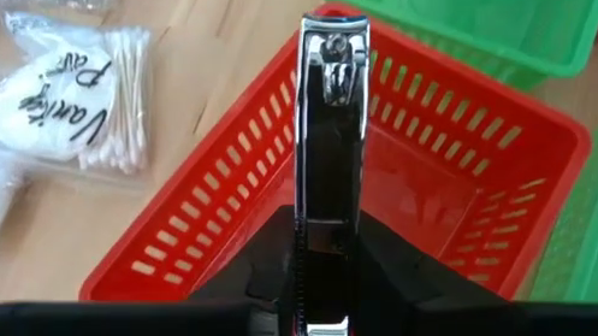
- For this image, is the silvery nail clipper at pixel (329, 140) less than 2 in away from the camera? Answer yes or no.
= No.
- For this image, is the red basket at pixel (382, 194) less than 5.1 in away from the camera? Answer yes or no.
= No.
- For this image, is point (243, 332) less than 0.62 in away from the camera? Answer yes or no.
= No.
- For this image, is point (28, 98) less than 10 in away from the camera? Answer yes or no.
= Yes.
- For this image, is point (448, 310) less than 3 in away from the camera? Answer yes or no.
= Yes.
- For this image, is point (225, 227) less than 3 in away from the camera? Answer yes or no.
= No.
